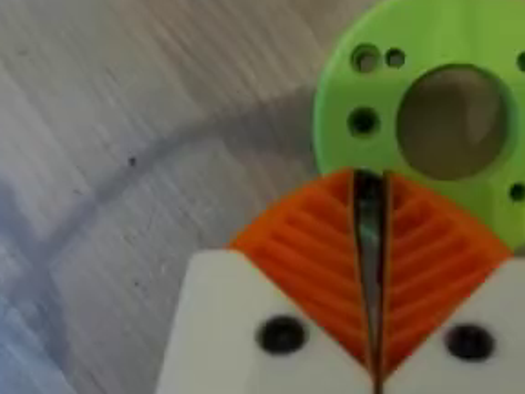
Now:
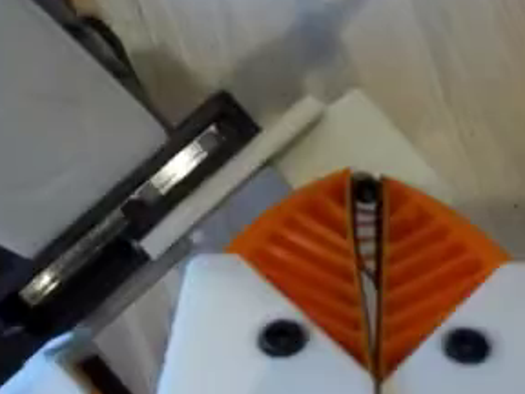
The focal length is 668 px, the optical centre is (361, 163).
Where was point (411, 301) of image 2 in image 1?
on the gripper
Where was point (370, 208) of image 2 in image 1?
on the gripper
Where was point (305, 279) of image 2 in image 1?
on the gripper
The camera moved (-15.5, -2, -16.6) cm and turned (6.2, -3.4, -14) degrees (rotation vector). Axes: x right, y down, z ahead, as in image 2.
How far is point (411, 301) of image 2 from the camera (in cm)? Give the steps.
In image 1: it moves with the camera, so can't triangulate
Depth by eye ≈ 15.6 cm
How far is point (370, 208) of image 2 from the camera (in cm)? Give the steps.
In image 1: it moves with the camera, so can't triangulate
Depth by eye ≈ 18.1 cm
